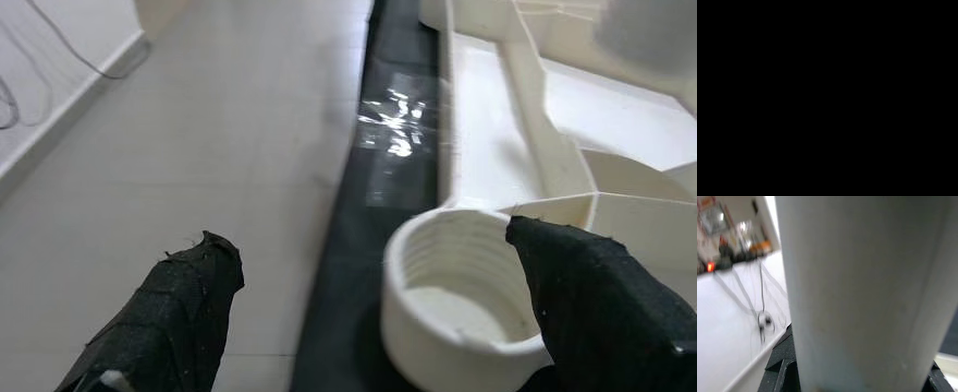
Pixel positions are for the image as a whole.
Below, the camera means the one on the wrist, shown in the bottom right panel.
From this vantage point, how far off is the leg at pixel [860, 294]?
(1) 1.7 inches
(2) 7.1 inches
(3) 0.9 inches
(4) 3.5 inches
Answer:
1
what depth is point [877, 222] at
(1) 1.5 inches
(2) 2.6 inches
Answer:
1
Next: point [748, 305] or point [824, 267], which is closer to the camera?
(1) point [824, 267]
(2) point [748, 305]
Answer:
1
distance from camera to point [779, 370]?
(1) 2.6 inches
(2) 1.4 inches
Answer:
1
